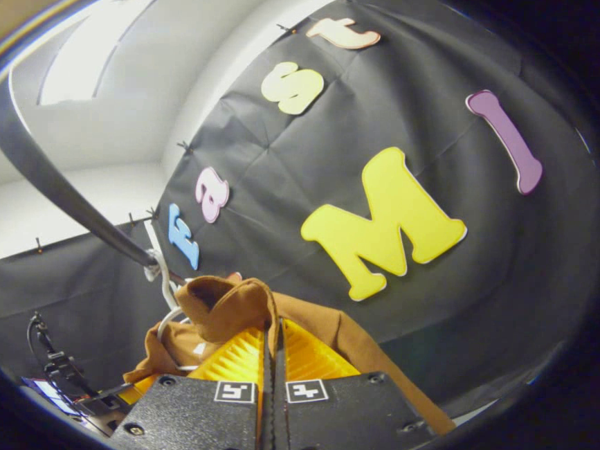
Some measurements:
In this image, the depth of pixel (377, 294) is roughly 21.8 in.
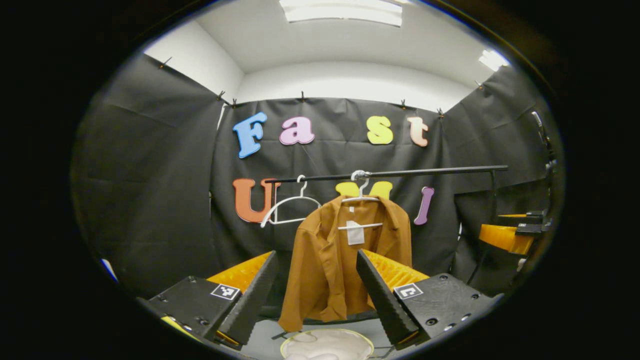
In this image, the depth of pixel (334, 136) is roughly 36.8 in.
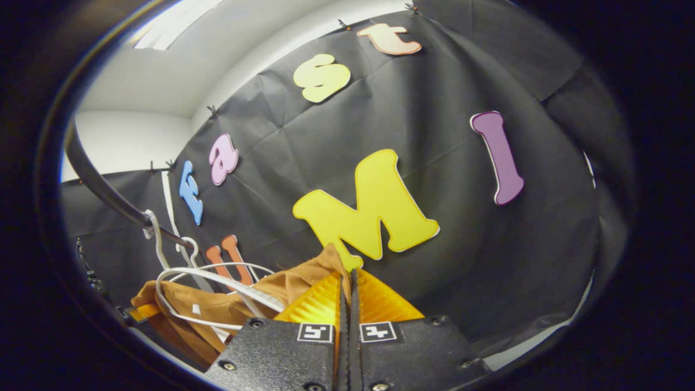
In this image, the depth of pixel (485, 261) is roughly 16.8 in.
